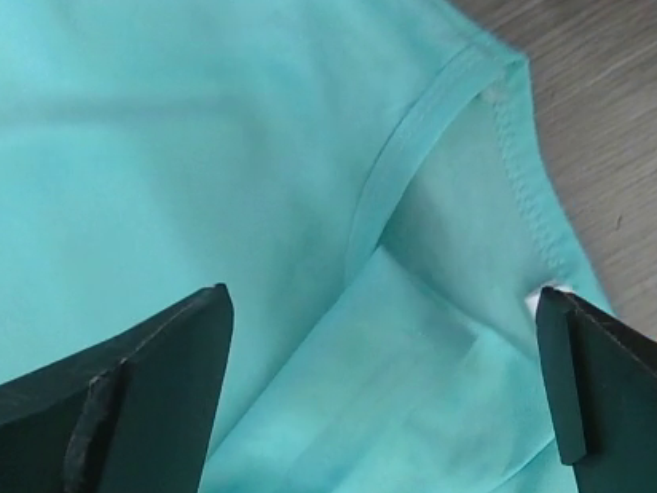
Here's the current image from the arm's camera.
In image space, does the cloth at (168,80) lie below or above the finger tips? above
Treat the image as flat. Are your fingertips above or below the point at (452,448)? above
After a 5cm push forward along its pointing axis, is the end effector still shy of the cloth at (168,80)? yes
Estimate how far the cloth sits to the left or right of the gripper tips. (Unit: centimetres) left: 7.7
